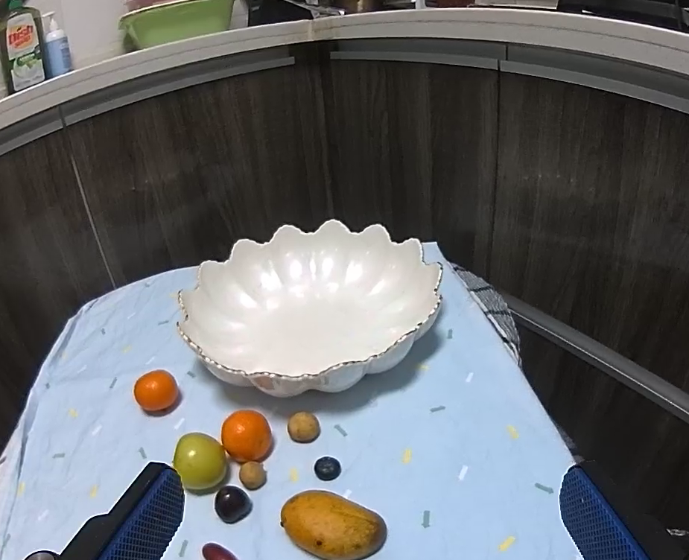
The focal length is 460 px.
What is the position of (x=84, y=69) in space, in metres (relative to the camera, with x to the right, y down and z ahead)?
(-0.364, -0.303, 0.520)

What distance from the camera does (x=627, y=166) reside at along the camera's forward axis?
0.403 metres

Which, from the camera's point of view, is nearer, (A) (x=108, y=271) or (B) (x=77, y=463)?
(B) (x=77, y=463)

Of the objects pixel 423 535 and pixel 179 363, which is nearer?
pixel 423 535

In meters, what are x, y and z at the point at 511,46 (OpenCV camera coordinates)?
(0.187, -0.278, 0.461)

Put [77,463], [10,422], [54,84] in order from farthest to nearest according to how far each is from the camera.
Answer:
[10,422]
[54,84]
[77,463]

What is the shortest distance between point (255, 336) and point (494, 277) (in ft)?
1.125

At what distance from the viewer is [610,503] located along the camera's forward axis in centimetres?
7.6

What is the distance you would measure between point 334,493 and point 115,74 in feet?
1.994

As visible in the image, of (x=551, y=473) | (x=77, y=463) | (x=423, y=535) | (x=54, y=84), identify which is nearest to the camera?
(x=423, y=535)

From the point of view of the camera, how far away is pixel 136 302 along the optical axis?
60.9cm

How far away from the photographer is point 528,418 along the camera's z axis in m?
0.371

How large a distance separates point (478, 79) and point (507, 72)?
0.150 ft

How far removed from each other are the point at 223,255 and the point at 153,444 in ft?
1.513

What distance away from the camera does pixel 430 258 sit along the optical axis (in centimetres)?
61.9

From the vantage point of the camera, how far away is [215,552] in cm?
28.4

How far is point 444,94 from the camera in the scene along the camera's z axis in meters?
0.573

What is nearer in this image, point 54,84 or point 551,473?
point 551,473

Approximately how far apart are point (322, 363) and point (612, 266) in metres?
0.346

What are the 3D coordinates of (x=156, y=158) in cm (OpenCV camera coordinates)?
(-29.7, -19.6, 66.5)

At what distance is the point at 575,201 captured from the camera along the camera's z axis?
0.475 meters

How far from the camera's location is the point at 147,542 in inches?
3.26

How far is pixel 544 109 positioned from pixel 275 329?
0.400 metres
